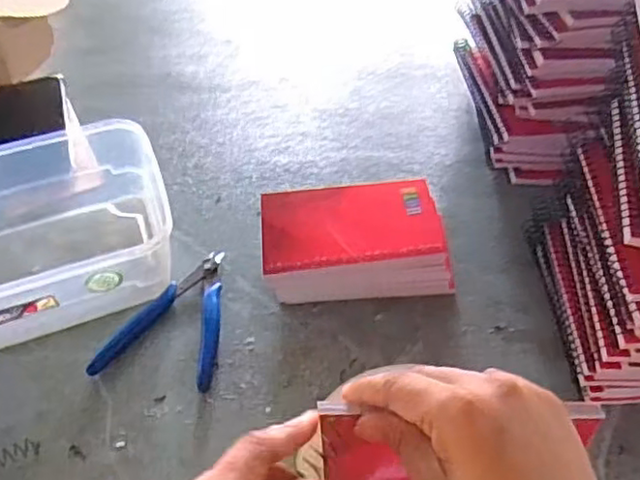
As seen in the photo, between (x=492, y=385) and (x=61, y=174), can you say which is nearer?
(x=492, y=385)

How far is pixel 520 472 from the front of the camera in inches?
9.38

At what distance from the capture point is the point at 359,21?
79.7 centimetres

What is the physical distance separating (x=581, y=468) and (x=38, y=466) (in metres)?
0.340

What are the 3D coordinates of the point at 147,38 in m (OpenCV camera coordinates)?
(-0.208, -0.244, 0.792)

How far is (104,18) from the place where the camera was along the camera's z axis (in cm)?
82.6

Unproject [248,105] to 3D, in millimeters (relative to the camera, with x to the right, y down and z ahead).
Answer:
(-75, -143, 688)

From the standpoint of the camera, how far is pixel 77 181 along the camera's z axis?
0.614m

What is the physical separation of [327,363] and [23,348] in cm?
23.1

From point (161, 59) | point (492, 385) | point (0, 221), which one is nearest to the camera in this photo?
point (492, 385)

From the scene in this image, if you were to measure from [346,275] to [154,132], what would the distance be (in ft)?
0.939

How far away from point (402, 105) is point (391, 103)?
0.041ft

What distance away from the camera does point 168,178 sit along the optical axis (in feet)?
2.003

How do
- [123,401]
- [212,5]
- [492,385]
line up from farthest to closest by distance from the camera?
1. [212,5]
2. [123,401]
3. [492,385]

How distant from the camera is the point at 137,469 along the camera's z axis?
419 millimetres

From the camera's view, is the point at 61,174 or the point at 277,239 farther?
the point at 61,174

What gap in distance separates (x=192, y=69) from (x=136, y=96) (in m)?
0.073

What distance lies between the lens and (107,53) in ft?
2.548

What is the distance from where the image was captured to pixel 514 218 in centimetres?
54.9

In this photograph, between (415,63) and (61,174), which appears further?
(415,63)

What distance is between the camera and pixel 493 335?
18.38 inches

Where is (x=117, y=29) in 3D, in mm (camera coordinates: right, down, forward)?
(-248, -259, 806)

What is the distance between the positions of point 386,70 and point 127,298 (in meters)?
0.388
